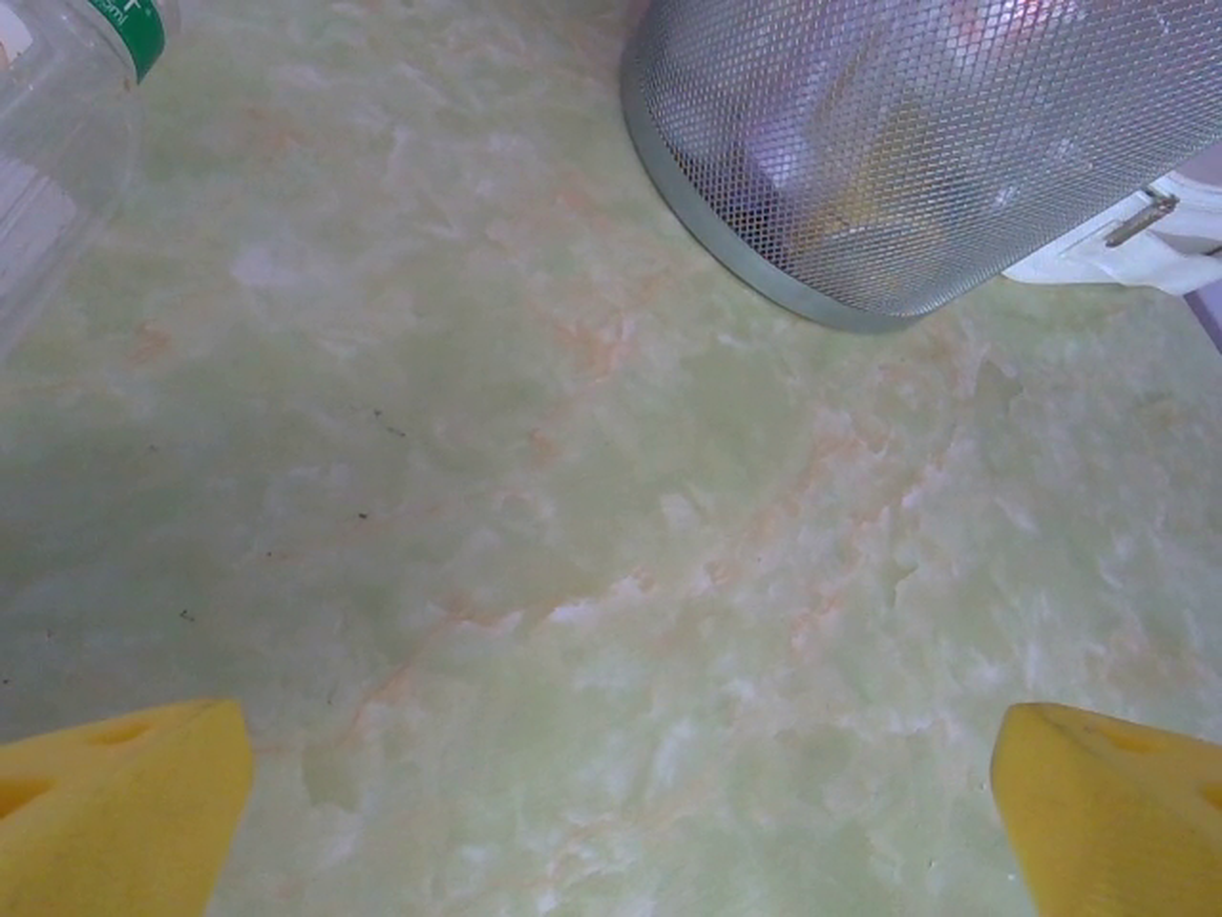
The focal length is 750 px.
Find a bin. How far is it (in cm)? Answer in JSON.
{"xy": [898, 153], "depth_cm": 26.9}
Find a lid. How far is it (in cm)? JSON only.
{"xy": [1146, 241], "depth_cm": 41.7}
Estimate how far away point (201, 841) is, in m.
0.086
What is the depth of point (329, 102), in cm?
27.9
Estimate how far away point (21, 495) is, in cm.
18.8
